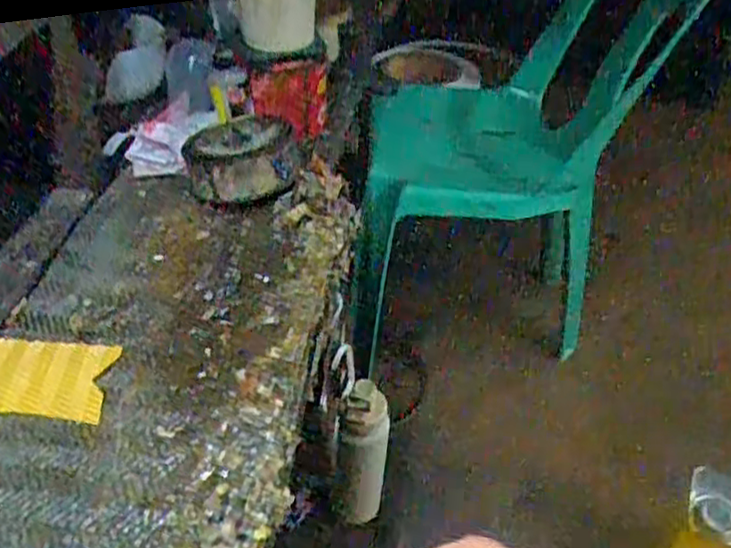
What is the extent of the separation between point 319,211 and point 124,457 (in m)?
0.25

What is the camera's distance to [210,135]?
66.0cm

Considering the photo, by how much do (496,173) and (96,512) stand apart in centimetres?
67.2

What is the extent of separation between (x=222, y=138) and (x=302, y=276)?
18.3cm

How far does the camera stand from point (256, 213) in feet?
2.02

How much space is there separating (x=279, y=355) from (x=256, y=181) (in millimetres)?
199

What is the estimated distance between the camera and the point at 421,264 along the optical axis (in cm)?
108.6

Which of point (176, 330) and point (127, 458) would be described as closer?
point (127, 458)

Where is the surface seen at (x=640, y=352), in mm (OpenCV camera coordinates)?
(315, 90, 790)

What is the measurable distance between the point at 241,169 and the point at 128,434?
26.8 cm

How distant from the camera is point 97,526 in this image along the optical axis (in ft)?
1.31

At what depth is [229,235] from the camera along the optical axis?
603mm

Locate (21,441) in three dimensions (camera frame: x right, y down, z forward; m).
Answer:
(-0.217, 0.106, 0.448)

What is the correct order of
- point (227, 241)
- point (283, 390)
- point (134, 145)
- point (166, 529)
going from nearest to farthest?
point (166, 529)
point (283, 390)
point (227, 241)
point (134, 145)

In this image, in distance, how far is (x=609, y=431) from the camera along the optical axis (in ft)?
3.03

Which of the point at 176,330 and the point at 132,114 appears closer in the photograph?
the point at 176,330

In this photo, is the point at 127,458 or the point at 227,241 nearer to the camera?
the point at 127,458

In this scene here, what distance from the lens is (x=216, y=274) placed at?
0.57 metres

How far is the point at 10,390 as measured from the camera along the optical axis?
475mm

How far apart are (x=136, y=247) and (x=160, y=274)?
0.05 m

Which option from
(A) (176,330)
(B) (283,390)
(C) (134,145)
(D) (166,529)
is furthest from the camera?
(C) (134,145)

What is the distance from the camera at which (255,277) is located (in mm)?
560

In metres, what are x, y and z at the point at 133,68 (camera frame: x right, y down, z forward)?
(-0.278, -0.246, 0.843)
